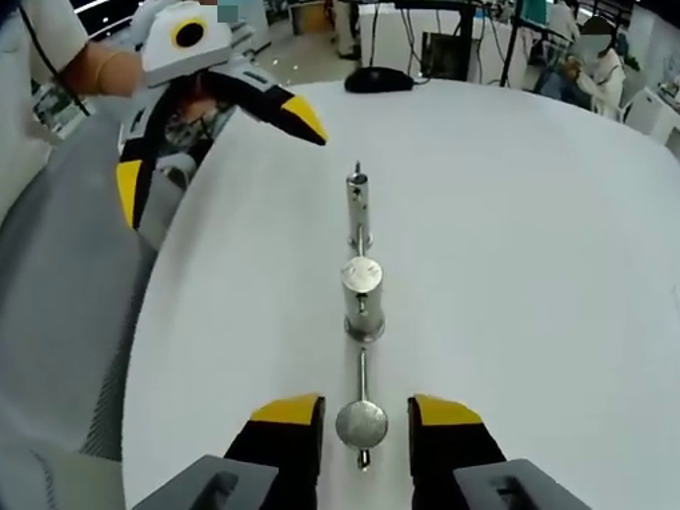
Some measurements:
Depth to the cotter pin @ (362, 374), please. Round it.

Around 0.16 m

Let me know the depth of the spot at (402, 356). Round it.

Around 0.17 m

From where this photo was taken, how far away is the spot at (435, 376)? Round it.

Around 0.16 m

